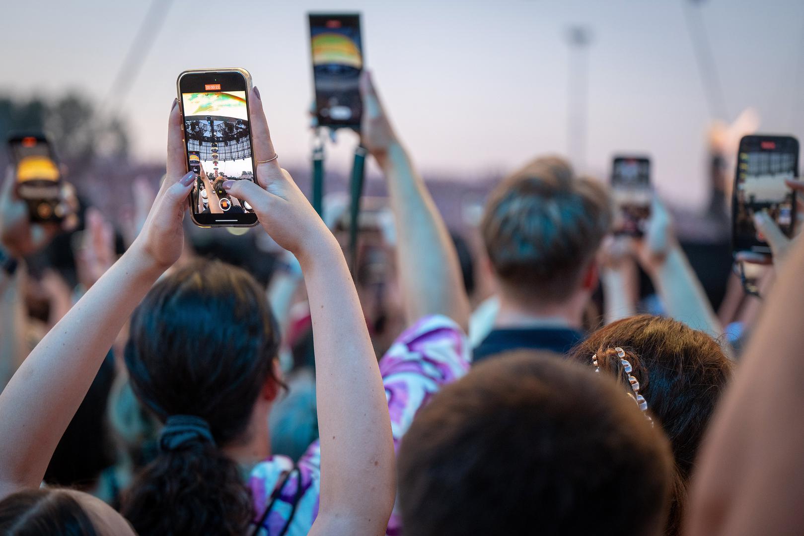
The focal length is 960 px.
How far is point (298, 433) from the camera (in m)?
1.386
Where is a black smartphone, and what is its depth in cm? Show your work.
Position in the image: (218, 144)
Edges: (213, 70), (223, 226)
Size in the image = sqrt((223 - 213)**2 + (226 - 70)**2) = 156 px
Real size ~ 15.0 cm
Depth = focal length * real size / size in the image = 960 * 15.0 / 156 = 92.3 cm
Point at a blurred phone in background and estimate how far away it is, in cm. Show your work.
Position in the image: (764, 188)
Edges: (749, 250), (773, 137)
Size in the image = sqrt((773 - 749)**2 + (250 - 137)**2) = 116 px
Real size ~ 14.4 cm
Depth = focal length * real size / size in the image = 960 * 14.4 / 116 = 119.2 cm
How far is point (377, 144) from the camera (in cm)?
135.3
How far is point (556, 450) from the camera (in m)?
0.667
